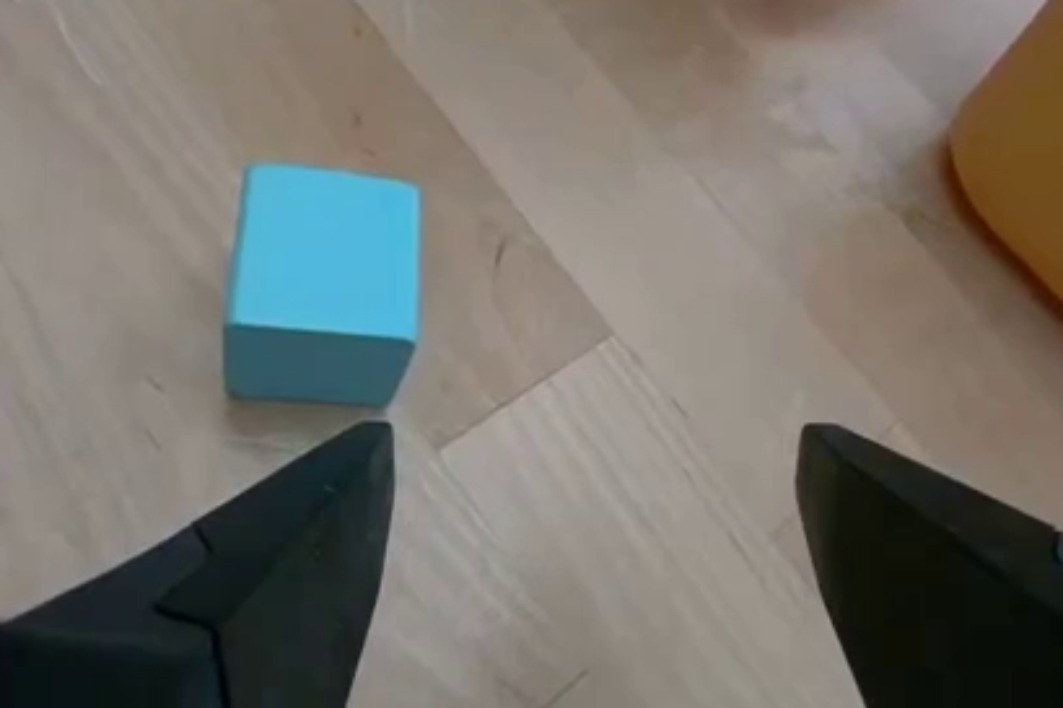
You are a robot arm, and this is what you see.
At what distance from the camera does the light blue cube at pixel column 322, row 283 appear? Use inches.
around 5 in
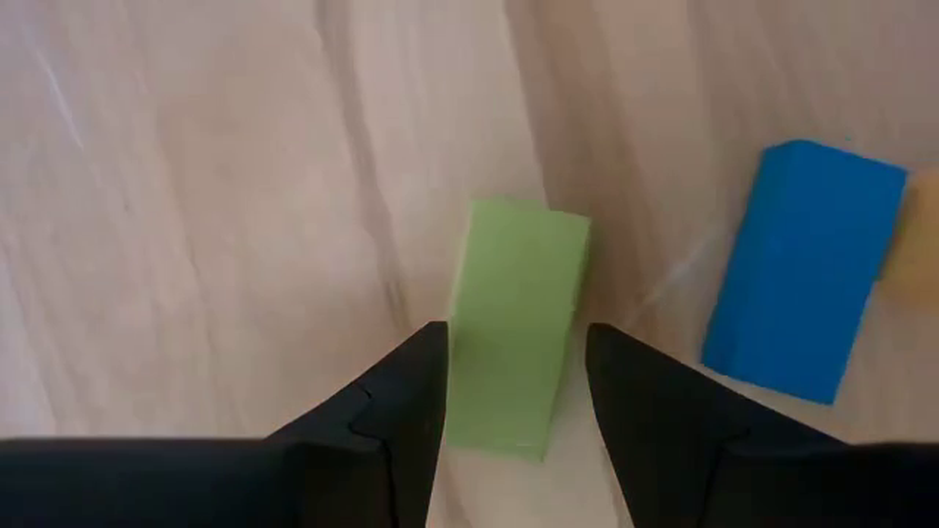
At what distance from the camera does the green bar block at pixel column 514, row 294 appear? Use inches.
around 4 in
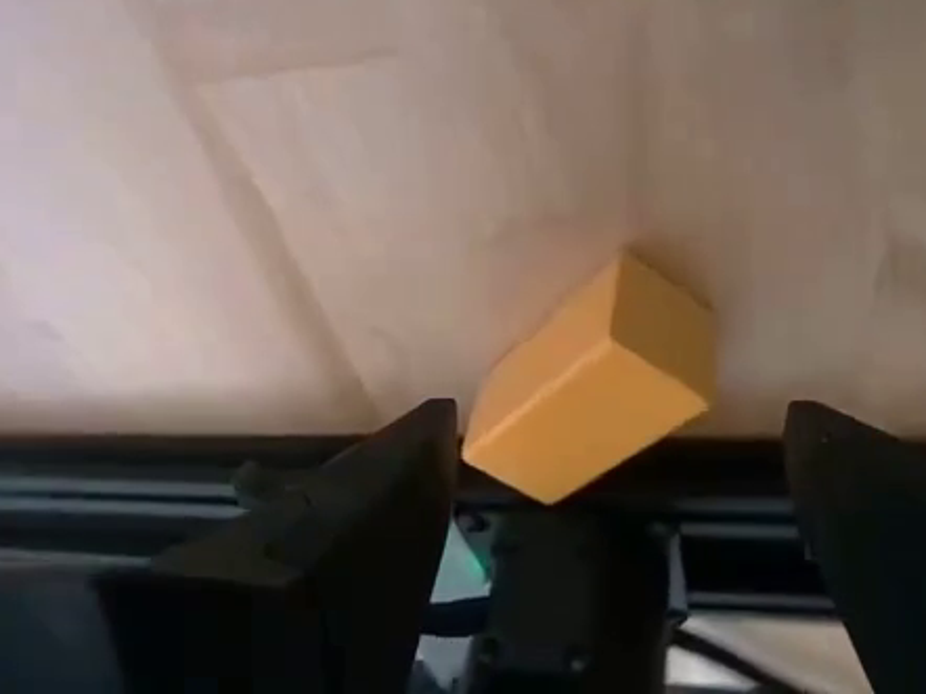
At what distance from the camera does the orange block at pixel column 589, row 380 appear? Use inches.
around 6 in
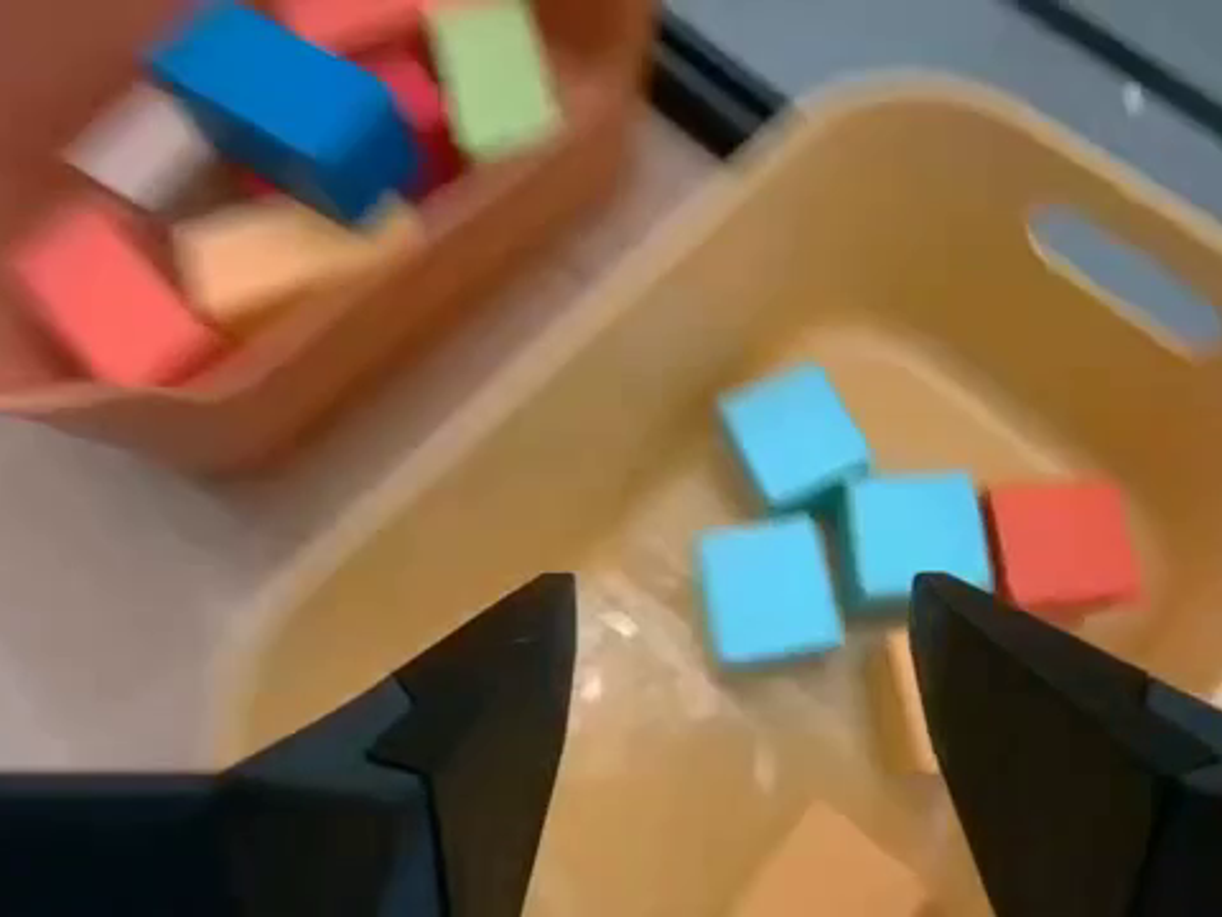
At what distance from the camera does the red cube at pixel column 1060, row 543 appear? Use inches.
around 7 in
